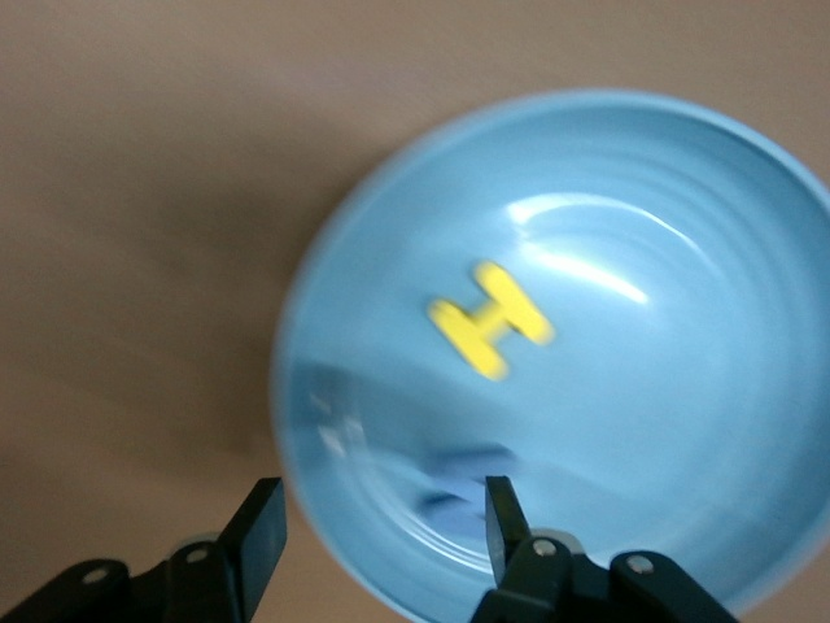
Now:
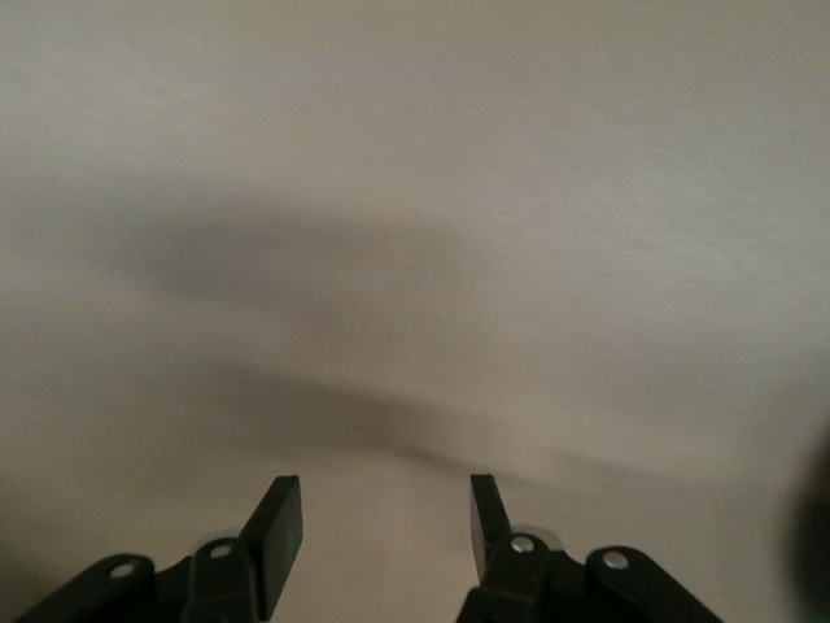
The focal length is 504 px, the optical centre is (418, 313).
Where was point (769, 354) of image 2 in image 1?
[261, 99]
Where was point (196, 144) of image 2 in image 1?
out of view
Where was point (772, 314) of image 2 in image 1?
[266, 45]
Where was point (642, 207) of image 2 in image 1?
out of view
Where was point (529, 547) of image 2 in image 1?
on the gripper
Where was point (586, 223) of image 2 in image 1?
out of view
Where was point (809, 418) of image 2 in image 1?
[305, 190]
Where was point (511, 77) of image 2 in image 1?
out of view
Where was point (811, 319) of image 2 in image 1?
[312, 62]
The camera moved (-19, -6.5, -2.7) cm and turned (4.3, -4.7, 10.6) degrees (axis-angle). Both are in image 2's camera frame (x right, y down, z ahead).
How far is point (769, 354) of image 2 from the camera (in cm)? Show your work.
Same point in image 1: (261, 99)
Lens distortion: small
Without the rotation = (261, 99) rotated by (-4.3, 4.7, -10.6) degrees = (277, 174)
Shift in x = 277 - 769 = -492 px
Pixels from centre = 277 - 418 = -141 px
Depth = (focal length × move right - pixels from centre × move ahead) / shift = (504 × (-19) - (-141) × (-2.7)) / (-492) = (-9576 - 380.7) / (-492) = -9956.7 / (-492) = 20.2 cm
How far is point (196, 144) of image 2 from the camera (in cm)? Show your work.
Same point in image 1: out of view, so can't triangulate
Depth by eye ≈ 19.9 cm
